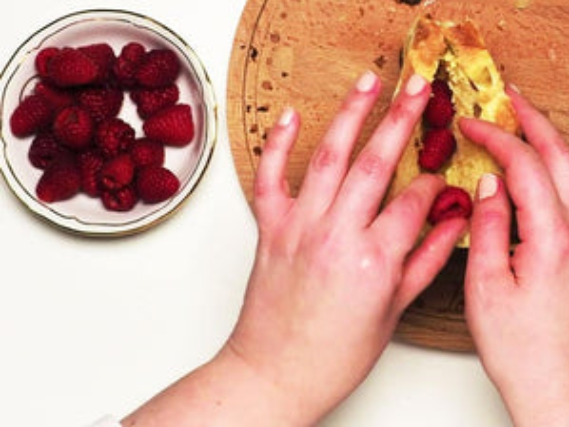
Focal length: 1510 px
Any idea how wide the pile of raspberries seen at 99,126 is? 0.103 m
Could you tell me how far apart the red raspberry seen at 73,67 and the round wooden cutting board seen at 535,27 really are? 0.278 m
For a two-finger grasp, how wide is the red raspberry seen at 73,67? 0.021 m
Estimate the camera's range to the round wooden cutting board. 0.930 m
